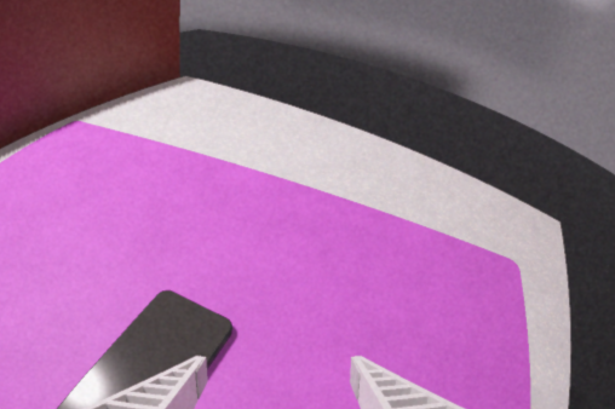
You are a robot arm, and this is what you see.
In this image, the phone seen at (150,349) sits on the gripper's left.
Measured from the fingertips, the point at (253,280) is 13.9 cm away.
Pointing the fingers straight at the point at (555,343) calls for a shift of 27.1 cm to the right and 4.4 cm down.
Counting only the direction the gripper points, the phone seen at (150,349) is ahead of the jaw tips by 6.1 cm.
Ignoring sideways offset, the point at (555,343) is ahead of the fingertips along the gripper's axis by 10.5 cm.
